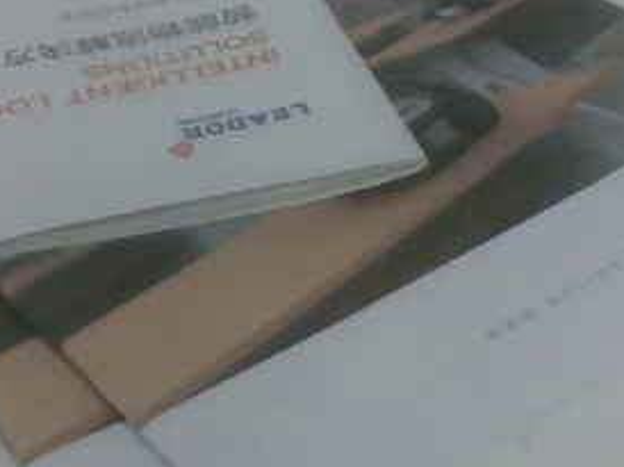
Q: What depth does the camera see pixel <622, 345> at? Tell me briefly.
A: Roughly 0.321 m from the viewpoint.
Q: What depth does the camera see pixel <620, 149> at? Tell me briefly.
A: Roughly 0.381 m from the viewpoint.
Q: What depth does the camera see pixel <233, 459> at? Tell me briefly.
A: Roughly 0.294 m from the viewpoint.
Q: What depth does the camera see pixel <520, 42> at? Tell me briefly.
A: Roughly 0.428 m from the viewpoint.
